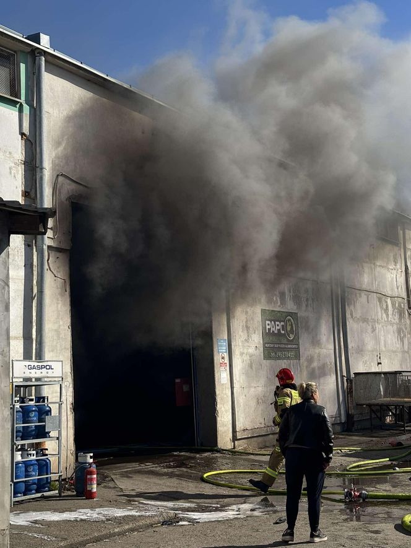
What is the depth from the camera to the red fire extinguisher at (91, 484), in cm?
792.2
